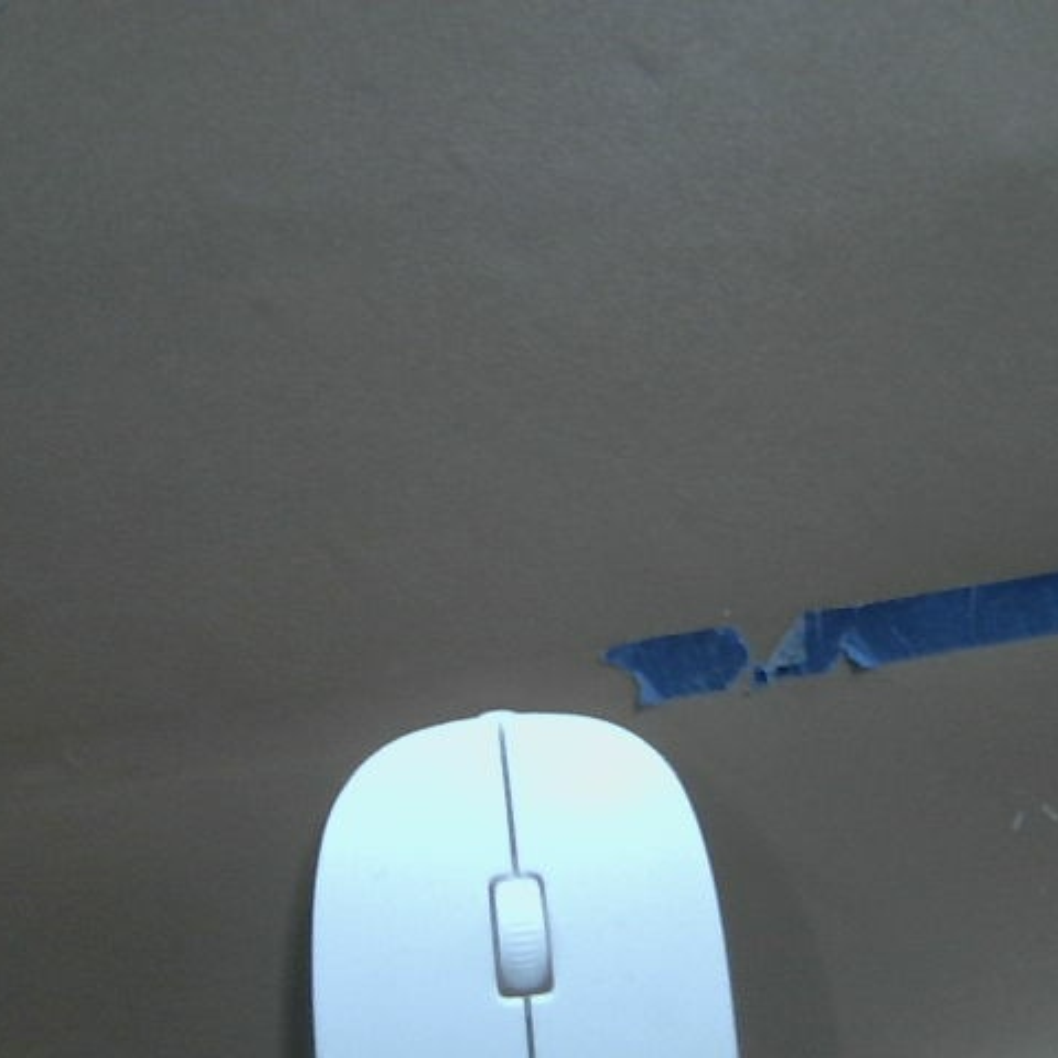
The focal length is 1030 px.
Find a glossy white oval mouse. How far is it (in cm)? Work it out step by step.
Location: (514, 902)
Edge pixels: (316, 884), (713, 884)
Size in the image = 713 - 316 = 397 px
Physical size ≈ 5.5 cm
Distance from the camera = focal length · physical size / size in the image = 1030 · 5.5 / 397 = 14.3 cm
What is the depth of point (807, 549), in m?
0.159
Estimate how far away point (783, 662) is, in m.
0.160
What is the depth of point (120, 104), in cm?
14.8
